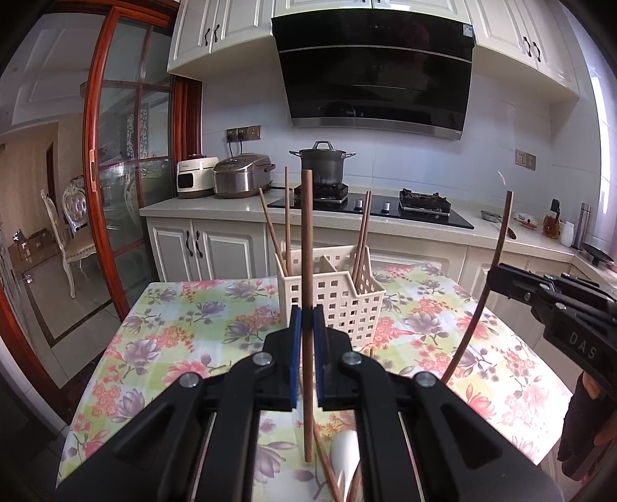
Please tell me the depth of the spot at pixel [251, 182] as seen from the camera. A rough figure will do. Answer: 112 centimeters.
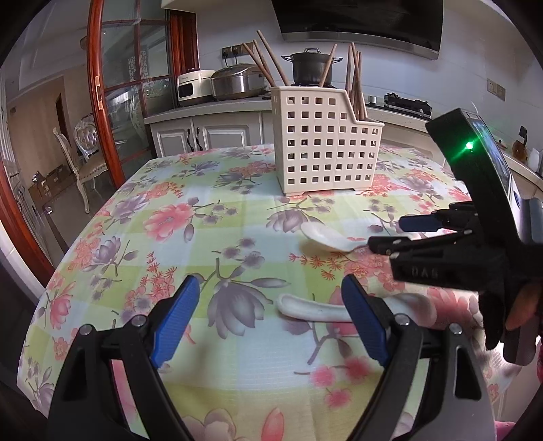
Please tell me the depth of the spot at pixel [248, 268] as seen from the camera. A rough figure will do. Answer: 19 centimeters.
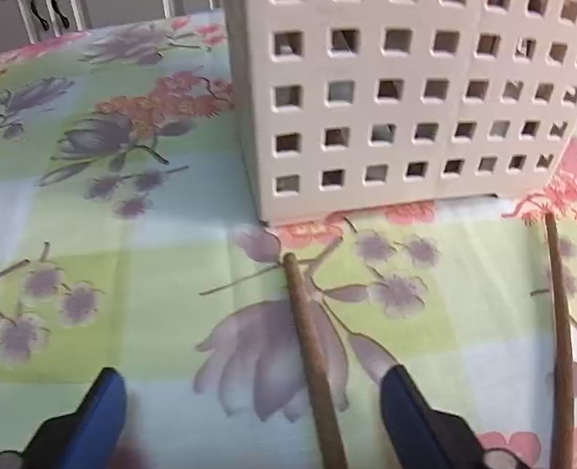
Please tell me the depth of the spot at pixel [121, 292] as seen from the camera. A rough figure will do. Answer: 16 centimeters.
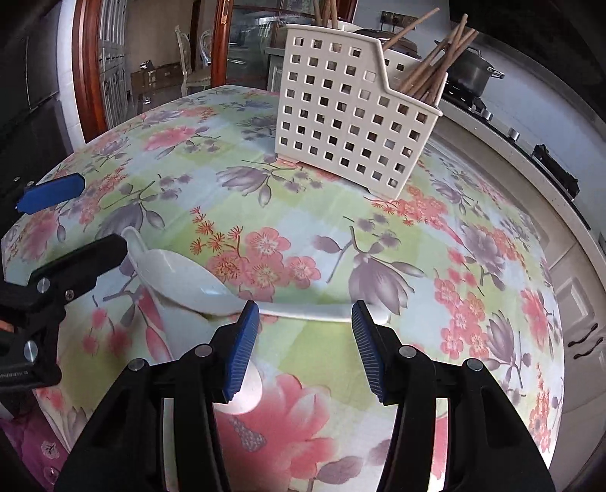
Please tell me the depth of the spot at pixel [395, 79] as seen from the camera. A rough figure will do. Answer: 19 centimeters.
